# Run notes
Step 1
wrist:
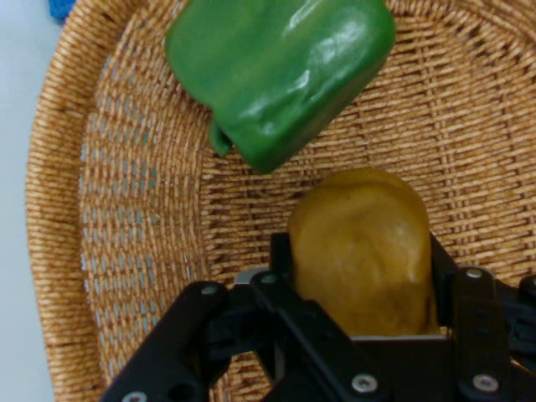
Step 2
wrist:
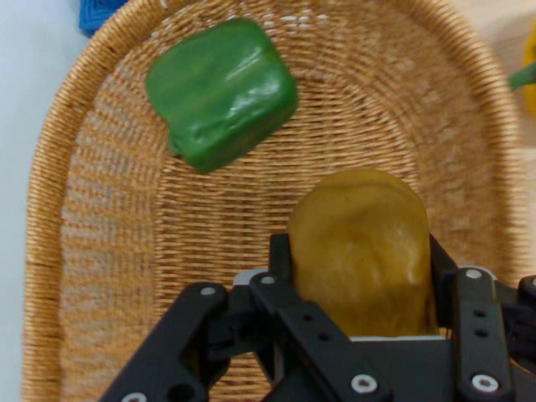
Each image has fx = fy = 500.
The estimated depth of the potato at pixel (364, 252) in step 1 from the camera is 16.0cm.
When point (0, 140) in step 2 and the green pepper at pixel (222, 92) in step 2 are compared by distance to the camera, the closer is the green pepper at pixel (222, 92) in step 2.
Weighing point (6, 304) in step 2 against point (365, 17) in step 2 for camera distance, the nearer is point (365, 17) in step 2.
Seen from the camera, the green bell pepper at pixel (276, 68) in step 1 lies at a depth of 18.0cm.
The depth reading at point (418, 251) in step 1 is 16.0cm.
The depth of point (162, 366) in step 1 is 10.8cm.
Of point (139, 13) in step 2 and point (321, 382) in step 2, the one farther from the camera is point (139, 13) in step 2.
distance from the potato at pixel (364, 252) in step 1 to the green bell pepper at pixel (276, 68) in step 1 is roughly 7.2cm
